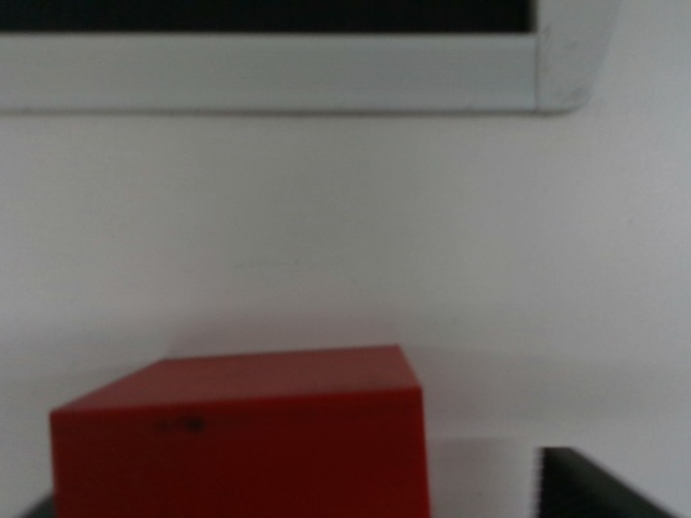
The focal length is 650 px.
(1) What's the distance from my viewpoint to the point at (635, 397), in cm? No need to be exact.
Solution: Roughly 14 cm
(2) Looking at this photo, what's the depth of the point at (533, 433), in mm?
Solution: Roughly 147 mm
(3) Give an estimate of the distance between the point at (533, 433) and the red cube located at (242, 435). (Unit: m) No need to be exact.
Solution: Roughly 0.08 m
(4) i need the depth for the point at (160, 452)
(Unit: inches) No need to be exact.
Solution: Roughly 4 in
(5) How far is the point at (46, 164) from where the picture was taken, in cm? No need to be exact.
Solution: Roughly 16 cm
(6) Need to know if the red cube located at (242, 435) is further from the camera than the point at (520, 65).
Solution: No
